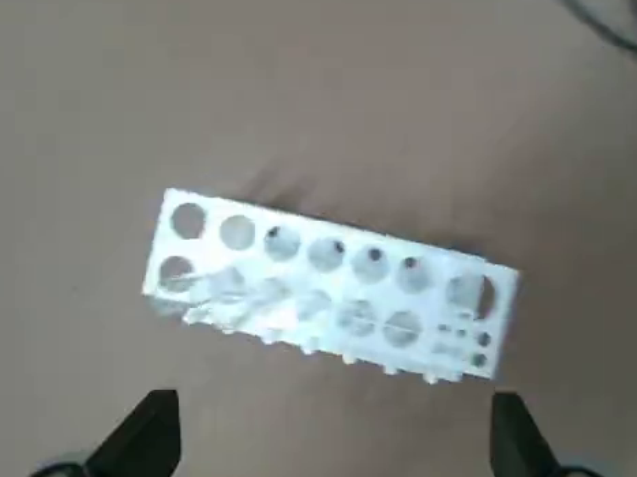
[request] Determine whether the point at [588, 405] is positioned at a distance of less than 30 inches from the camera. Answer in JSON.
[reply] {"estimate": true}
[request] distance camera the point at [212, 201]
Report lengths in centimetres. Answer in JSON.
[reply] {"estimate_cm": 33.4}
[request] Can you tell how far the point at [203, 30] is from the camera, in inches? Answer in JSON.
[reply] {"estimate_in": 16.9}
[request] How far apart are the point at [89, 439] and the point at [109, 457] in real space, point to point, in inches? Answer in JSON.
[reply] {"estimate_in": 15.2}
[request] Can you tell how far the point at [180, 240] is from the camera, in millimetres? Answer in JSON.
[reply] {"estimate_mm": 336}
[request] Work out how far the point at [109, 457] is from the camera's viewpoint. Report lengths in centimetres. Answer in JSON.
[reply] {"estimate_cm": 11.2}
